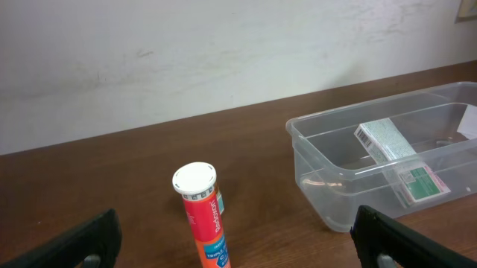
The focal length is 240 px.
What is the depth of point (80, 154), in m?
0.519
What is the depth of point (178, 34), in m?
0.538
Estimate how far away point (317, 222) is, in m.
0.303
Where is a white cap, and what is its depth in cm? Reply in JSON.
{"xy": [194, 177], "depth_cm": 18.3}
